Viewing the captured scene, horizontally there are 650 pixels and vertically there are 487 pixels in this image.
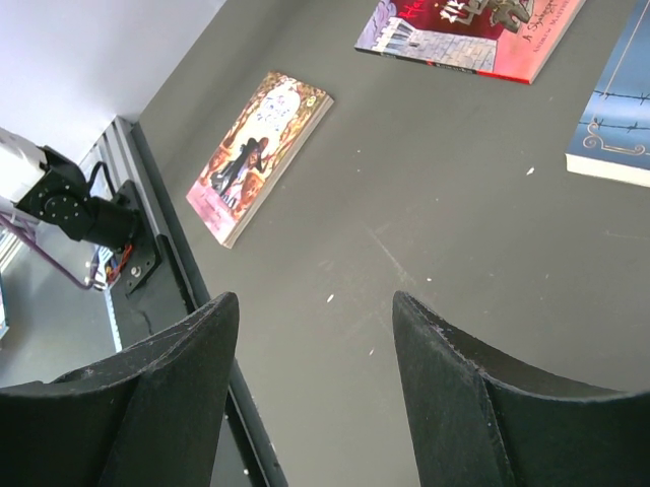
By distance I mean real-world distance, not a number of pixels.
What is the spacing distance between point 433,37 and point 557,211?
20.6cm

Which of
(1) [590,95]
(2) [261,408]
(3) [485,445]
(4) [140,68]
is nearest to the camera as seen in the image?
(3) [485,445]

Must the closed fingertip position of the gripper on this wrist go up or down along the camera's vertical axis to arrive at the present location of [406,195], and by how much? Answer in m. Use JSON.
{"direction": "up", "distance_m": 0.064}

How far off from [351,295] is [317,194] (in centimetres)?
11.4

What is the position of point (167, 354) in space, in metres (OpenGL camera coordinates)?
(-0.034, -0.024, -0.086)

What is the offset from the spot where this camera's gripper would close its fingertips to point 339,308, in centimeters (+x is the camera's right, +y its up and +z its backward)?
(1.6, -3.3, -19.2)

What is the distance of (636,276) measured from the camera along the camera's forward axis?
231 millimetres

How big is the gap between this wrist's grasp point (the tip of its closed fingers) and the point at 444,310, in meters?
0.170

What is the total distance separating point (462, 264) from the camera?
29.3cm

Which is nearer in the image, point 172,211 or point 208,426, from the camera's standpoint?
point 208,426

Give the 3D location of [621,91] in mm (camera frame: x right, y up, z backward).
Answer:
(186, 97, -247)

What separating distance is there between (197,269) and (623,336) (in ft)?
1.345

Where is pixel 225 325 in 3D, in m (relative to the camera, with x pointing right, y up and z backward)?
(-0.032, -0.025, -0.127)

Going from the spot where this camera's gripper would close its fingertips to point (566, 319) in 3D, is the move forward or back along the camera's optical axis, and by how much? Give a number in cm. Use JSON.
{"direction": "forward", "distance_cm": 9.6}

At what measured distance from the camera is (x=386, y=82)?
38.8 cm

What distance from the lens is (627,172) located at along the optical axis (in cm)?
24.0

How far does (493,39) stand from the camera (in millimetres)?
330

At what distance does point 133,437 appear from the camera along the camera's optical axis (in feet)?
0.213

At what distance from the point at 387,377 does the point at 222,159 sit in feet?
1.102

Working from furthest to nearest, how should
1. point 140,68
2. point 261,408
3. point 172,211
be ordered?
1. point 140,68
2. point 172,211
3. point 261,408

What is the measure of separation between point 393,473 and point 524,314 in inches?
5.59

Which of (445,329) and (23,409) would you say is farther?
(445,329)

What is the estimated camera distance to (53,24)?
619 millimetres

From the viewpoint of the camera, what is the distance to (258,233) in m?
0.428

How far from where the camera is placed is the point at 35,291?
707 mm

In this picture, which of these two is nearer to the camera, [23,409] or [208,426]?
[23,409]

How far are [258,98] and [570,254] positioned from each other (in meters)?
0.389
